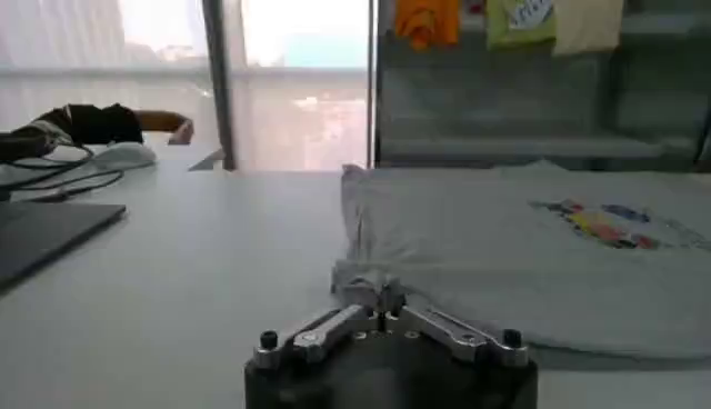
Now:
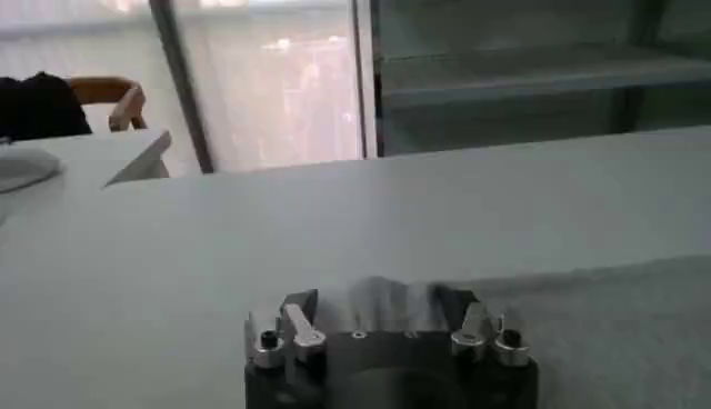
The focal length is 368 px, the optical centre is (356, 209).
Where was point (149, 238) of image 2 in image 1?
[218, 194]
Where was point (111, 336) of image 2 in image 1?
[205, 224]
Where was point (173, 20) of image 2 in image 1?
[225, 74]
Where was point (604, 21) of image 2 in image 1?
[573, 105]
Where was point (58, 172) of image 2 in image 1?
[153, 163]
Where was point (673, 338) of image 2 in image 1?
[481, 242]
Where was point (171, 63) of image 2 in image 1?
[218, 107]
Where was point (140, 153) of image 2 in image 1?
[208, 155]
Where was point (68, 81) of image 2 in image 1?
[136, 112]
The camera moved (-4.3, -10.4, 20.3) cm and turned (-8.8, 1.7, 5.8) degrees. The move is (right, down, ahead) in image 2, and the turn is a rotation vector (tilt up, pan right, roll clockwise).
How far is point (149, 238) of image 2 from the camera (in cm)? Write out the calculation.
Match in image 1: (218, 194)
Lens distortion: small
With the camera's turn undone = (218, 194) rotated by (8.8, -1.7, -5.8) degrees = (199, 151)
Parallax in y = 151 - 238 = -87 px
Pixels from centre = 151 - 209 = -58 px
Depth = (focal length · move down - pixels from centre · move ahead) / parallax = (368 · (-10.4) - (-58) · 20.3) / (-87) = (-3827.2 - (-1177.4)) / (-87) = -2649.8 / (-87) = 30.5 cm
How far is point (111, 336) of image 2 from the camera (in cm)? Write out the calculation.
Match in image 1: (205, 224)
Lens distortion: small
With the camera's turn undone = (205, 224) rotated by (8.8, -1.7, -5.8) degrees = (191, 183)
Parallax in y = 183 - 336 = -153 px
Pixels from centre = 183 - 209 = -26 px
Depth = (focal length · move down - pixels from centre · move ahead) / parallax = (368 · (-10.4) - (-26) · 20.3) / (-153) = (-3827.2 - (-527.8)) / (-153) = -3299.4 / (-153) = 21.6 cm
